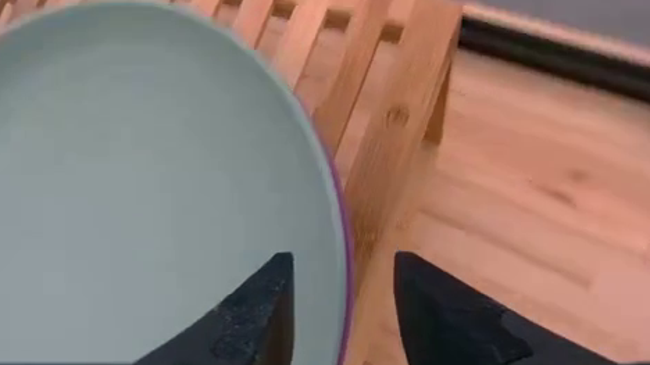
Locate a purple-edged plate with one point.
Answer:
[345,224]

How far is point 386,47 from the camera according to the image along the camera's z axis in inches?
7.76

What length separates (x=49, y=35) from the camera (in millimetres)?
167

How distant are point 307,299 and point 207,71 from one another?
3.31 inches

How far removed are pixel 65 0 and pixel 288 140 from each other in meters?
0.180

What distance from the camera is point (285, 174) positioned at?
0.146 meters

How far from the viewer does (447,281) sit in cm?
8.8

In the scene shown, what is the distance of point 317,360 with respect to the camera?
0.126m

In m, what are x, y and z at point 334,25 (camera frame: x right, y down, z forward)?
(0.004, -0.071, 0.206)

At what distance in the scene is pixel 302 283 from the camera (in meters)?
0.136

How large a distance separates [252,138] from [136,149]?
0.051 meters

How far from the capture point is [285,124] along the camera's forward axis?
0.146m

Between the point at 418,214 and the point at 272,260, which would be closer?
the point at 272,260

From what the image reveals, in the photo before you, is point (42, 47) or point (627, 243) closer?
point (42, 47)

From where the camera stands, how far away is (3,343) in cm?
17.0

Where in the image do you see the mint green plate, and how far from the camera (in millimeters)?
[102, 203], 174 millimeters

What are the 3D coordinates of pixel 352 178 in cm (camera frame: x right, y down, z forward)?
(1.0, -0.2, 18.0)

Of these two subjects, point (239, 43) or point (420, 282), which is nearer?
point (420, 282)

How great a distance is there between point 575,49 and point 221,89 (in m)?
0.285
